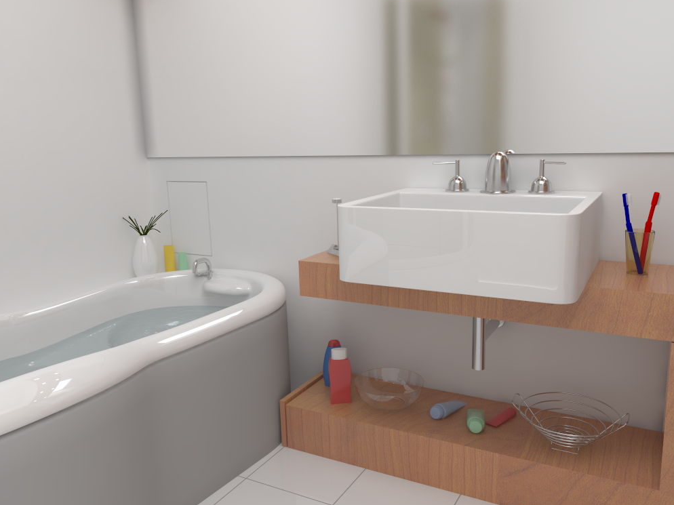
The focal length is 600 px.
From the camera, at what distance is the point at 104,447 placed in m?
1.39

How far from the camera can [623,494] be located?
165 centimetres

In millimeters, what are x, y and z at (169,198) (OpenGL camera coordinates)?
(-764, 248, -2746)

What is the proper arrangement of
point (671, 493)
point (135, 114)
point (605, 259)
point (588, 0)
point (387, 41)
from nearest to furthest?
1. point (671, 493)
2. point (588, 0)
3. point (605, 259)
4. point (387, 41)
5. point (135, 114)

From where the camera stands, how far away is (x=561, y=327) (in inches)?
64.7

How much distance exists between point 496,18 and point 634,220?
0.76 metres

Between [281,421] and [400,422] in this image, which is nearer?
[400,422]

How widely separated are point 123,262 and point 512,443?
1.79 m

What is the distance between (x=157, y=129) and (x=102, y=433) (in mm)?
1651

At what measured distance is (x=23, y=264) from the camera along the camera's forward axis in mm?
2266

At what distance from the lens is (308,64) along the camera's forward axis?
226 centimetres

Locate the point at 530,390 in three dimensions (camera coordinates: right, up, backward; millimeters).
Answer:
(672, -480, -2091)

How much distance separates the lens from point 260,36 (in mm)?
2342

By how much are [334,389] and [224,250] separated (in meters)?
0.85

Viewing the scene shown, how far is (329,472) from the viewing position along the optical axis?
80.1 inches

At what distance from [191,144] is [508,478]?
1813 millimetres

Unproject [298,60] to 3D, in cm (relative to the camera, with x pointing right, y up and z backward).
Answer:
(-15, 73, -228)

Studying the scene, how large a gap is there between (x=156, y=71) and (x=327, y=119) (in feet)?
2.92

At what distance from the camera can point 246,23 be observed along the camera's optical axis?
236cm

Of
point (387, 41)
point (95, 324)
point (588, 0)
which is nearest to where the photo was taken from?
point (588, 0)

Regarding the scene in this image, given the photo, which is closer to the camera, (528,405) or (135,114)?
(528,405)

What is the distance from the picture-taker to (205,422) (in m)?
1.87

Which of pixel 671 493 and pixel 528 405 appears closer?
pixel 671 493
